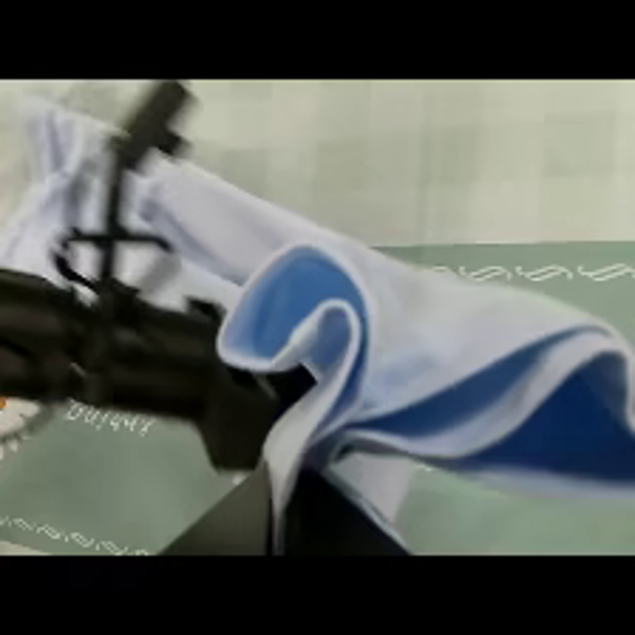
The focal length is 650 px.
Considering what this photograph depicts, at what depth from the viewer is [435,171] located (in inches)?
17.14

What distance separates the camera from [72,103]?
56.8 cm

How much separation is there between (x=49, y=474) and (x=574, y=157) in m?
0.477

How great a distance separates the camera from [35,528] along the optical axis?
0.574 meters

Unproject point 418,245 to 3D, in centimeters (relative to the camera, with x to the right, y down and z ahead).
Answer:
(9.6, -7.3, 43.8)

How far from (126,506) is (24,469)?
0.416 feet

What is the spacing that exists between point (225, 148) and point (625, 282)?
29.9 cm

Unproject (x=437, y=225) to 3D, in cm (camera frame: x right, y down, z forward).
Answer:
(10.8, -8.5, 43.2)

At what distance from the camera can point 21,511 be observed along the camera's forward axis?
58.9cm

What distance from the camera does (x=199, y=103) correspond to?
0.522 m

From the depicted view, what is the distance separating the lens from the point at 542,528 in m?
0.387

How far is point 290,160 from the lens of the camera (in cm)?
48.3

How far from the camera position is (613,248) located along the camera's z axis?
0.384 m

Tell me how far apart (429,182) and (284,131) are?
120mm

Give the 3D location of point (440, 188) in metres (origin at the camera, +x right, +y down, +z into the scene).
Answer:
(0.110, -0.110, 0.433)

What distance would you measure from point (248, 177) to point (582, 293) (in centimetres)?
25.2

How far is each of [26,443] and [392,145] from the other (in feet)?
1.343

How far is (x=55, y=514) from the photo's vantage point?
1.853 ft
